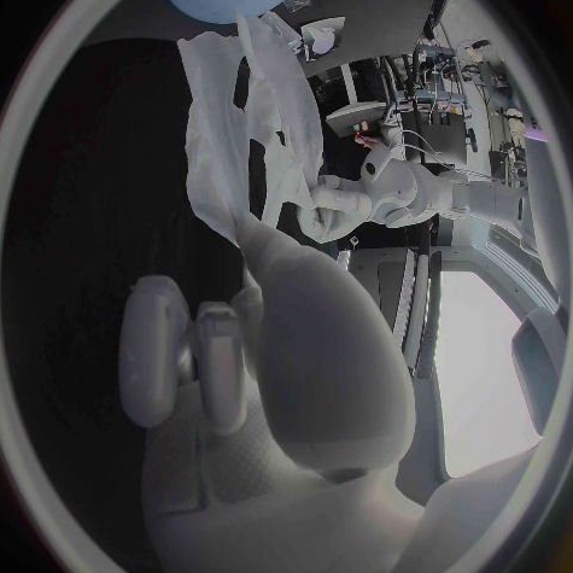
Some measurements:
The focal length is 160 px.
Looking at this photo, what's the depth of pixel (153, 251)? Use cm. Approx. 40.8 centimeters
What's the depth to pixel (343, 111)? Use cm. Approx. 106.8 centimeters
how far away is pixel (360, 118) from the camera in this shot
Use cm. Approx. 119.3 centimeters
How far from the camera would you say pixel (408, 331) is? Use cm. Approx. 40.0 centimeters
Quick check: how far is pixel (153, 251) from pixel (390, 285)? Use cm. Approx. 215.6 centimeters
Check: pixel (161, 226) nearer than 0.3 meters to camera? No
